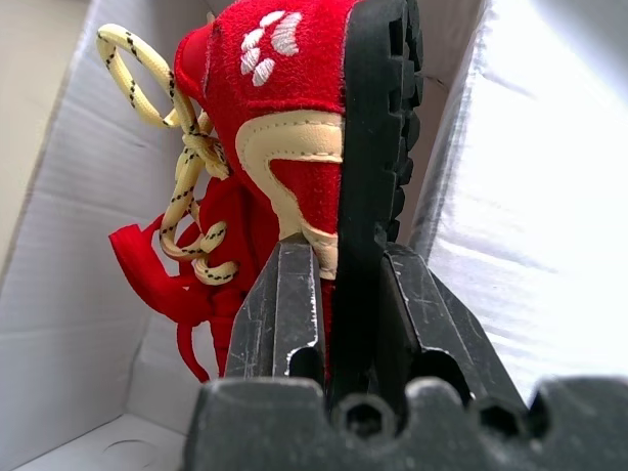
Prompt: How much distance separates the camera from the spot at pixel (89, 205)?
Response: 18.2 centimeters

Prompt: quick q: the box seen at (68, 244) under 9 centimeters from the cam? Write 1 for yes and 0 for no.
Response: 0

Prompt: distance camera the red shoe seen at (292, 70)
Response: 7.7 centimeters

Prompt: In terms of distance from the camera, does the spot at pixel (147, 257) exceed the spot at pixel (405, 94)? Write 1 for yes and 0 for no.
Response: 1

